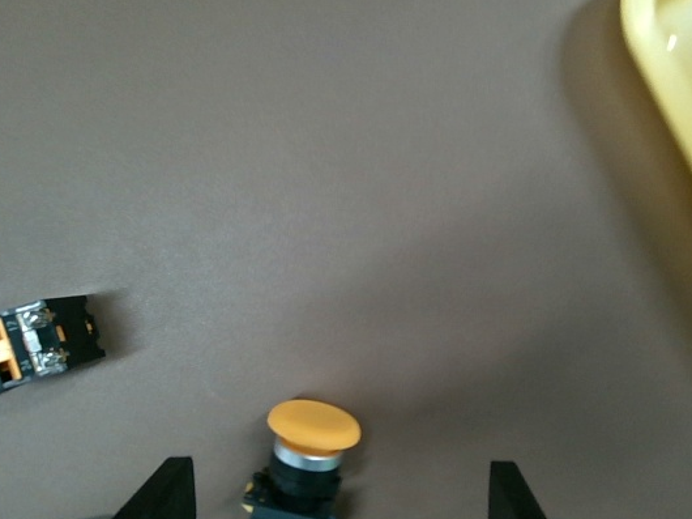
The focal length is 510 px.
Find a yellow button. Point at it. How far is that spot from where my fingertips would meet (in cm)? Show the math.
Where the fingertips would meet: at (347, 473), depth ≈ 16.4 cm
Yellow button: at (317, 428), depth ≈ 20.4 cm
Forward = object depth - fingertip depth = 20.4 - 16.4 = 4.0 cm
Right of the fingertips ≈ -1.5 cm
Down from the fingertips ≈ -0.4 cm
Distance = √(forward² + right² + down²) = √(4.0² + (-1.5)² + (-0.4)²) = 4.3 cm
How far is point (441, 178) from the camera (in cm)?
22.8
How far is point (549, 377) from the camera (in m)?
0.23
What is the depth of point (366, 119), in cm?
22.6
